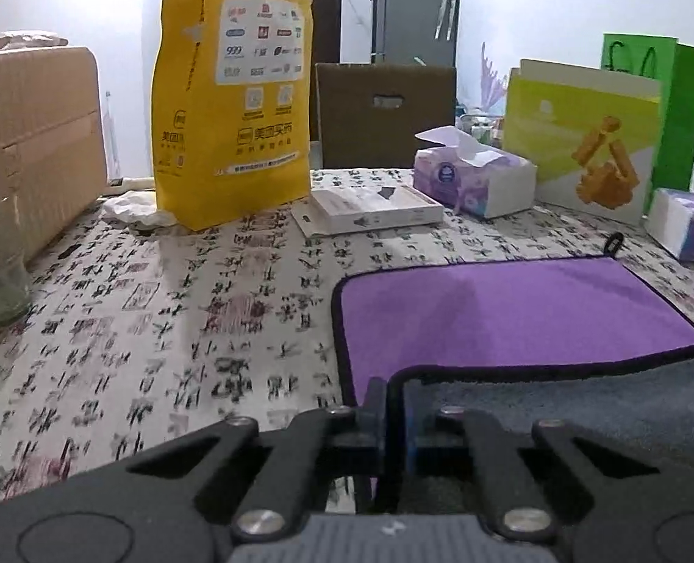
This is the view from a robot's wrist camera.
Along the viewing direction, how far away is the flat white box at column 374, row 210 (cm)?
47.5 centimeters.

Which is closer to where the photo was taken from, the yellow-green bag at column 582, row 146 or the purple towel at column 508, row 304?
The purple towel.

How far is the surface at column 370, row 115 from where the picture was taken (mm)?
1211 millimeters.

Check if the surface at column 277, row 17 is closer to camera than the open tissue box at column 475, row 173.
Yes.

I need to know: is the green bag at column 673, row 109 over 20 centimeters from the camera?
Yes.

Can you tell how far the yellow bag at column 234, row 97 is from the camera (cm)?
43.3 centimeters.

